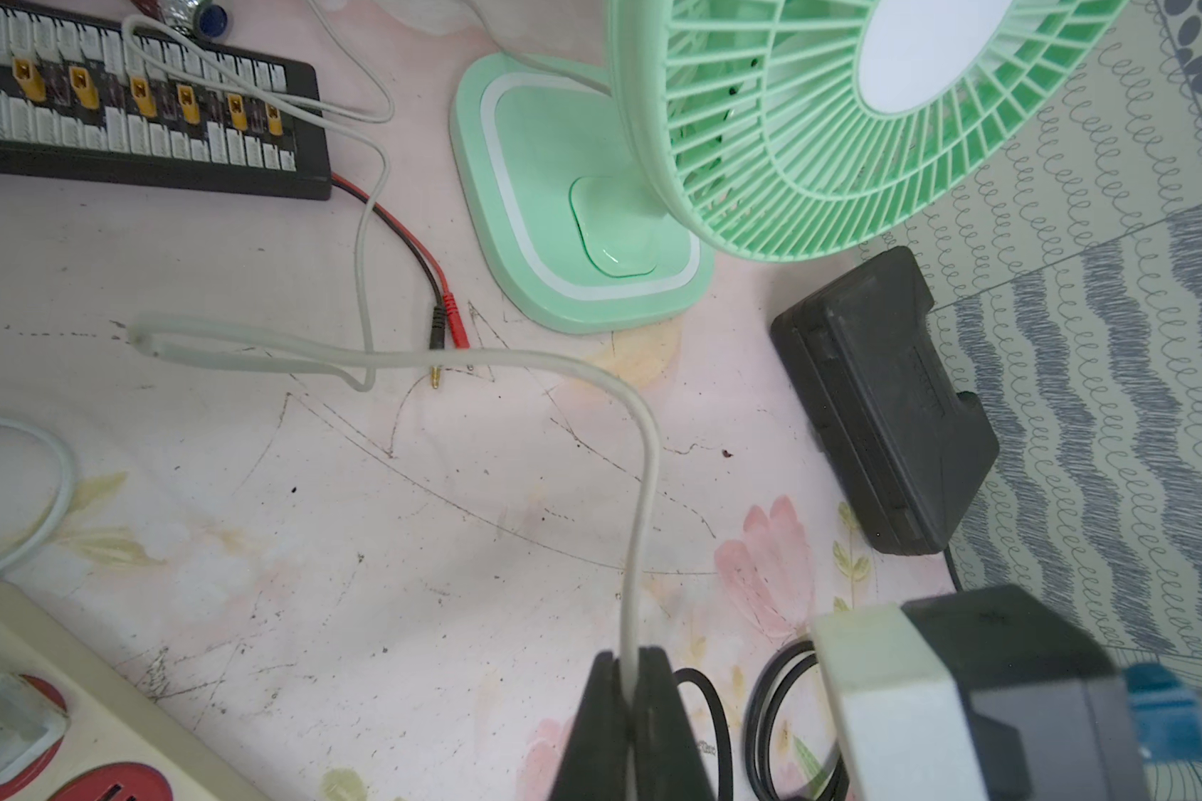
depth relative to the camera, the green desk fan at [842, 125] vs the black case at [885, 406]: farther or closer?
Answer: closer
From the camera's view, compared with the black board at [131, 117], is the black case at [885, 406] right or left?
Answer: right
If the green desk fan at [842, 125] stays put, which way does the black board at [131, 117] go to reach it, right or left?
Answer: right
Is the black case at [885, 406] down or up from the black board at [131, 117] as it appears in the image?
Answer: down
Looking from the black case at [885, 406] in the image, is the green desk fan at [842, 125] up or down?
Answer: up
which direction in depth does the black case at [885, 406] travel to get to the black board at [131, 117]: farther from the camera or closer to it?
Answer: closer
